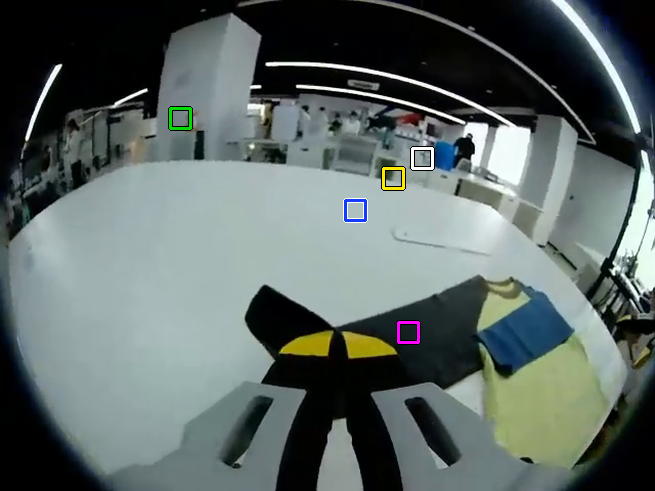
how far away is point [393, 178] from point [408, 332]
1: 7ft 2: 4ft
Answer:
1
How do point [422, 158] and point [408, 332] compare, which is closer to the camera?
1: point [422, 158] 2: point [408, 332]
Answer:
2
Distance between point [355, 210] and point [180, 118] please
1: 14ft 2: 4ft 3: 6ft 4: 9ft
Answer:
4
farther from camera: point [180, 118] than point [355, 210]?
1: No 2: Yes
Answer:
2
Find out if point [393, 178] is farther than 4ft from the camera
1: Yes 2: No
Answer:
1
